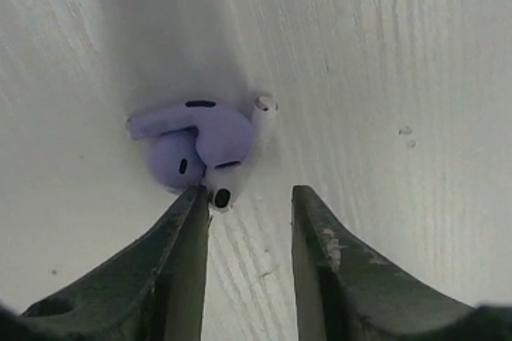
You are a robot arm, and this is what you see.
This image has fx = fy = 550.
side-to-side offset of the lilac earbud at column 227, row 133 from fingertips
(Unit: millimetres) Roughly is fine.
5mm to the left to line up with the lilac earbud at column 227, row 133.
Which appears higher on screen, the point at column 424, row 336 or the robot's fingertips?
The robot's fingertips are higher in the image.
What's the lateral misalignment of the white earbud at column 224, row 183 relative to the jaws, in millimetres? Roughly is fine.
6mm to the left.
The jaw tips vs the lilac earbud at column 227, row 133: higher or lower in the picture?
The jaw tips are lower in the picture.
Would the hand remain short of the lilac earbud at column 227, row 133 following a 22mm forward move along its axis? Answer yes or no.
No
